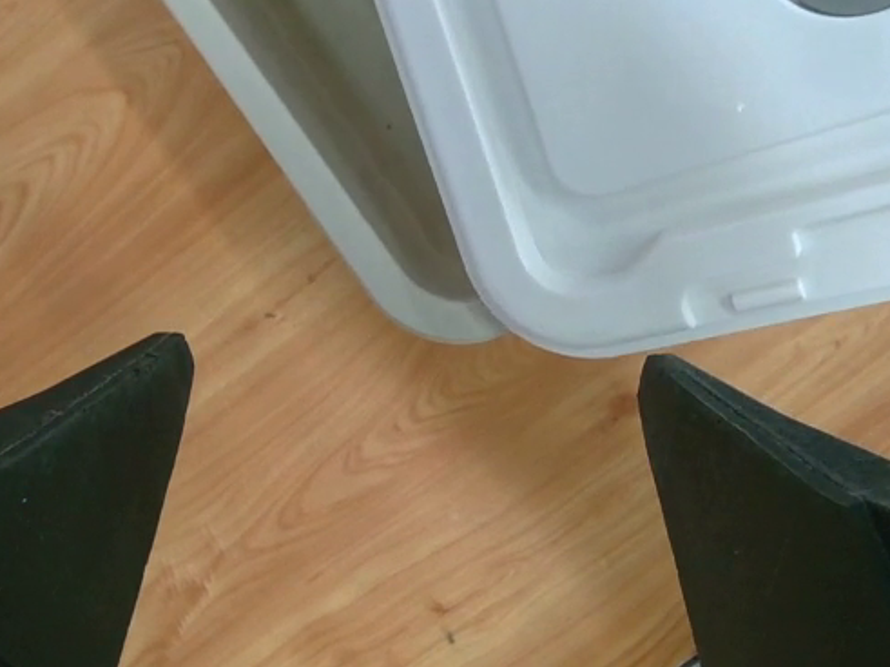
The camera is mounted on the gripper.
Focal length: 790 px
**how far the white lid seen at [735, 162] from gripper fingers**
83 millimetres

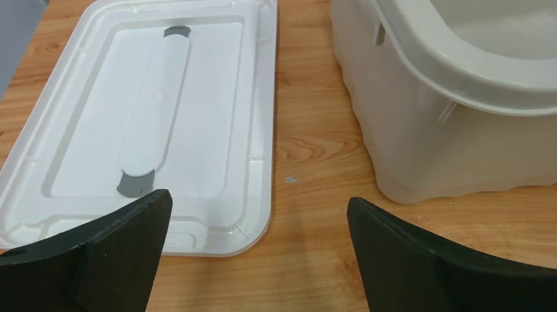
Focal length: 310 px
**how far the pale plastic tub seen at [446, 52] from gripper fingers**
96 millimetres

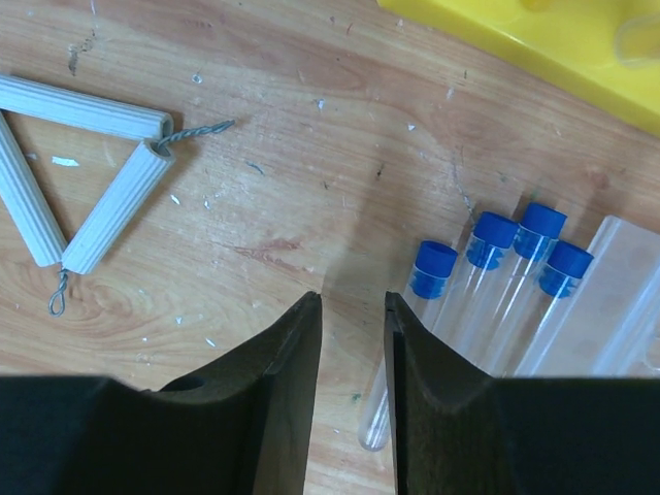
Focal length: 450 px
**how far the yellow test tube rack seen at [652, 76] from gripper fingers**
111 millimetres

